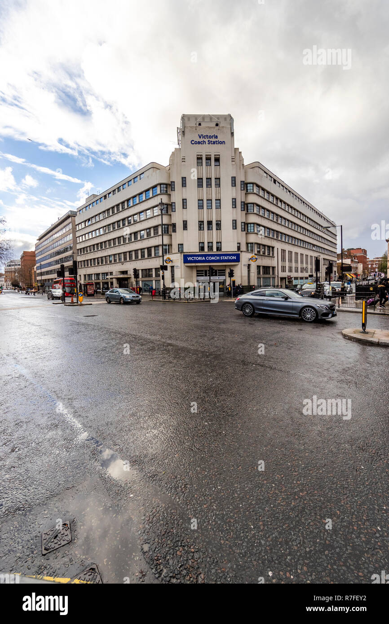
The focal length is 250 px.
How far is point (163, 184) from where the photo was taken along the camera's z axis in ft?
126

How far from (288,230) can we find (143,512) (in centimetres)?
5726

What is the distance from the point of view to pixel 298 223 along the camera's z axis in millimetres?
59188

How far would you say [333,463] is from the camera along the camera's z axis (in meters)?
2.56

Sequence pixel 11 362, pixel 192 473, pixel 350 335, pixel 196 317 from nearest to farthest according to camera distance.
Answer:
pixel 192 473 < pixel 11 362 < pixel 350 335 < pixel 196 317

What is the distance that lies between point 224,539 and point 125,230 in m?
50.4

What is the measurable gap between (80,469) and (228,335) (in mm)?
6963

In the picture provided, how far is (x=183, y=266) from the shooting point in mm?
36125

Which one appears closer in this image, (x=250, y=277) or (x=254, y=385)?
(x=254, y=385)

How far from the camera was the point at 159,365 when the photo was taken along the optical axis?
5797 millimetres

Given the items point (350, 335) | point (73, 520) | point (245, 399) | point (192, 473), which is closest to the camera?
point (73, 520)

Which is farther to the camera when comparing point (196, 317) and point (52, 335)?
point (196, 317)

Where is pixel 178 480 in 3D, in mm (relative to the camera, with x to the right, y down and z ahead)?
(-149, 1572, 2363)

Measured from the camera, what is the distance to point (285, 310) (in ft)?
40.5

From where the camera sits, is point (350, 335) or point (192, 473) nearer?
point (192, 473)

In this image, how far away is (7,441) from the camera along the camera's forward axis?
3018mm

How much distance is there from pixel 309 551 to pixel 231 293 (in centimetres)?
3315

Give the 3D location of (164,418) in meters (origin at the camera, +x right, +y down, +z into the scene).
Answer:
(-0.41, 1.47, 3.48)

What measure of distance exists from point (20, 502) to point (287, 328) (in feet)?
32.0

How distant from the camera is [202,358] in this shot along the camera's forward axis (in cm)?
630

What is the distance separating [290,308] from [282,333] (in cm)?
342

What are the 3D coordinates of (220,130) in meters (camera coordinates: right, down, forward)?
(3.65, -25.64, 35.88)

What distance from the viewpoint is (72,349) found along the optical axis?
732 centimetres
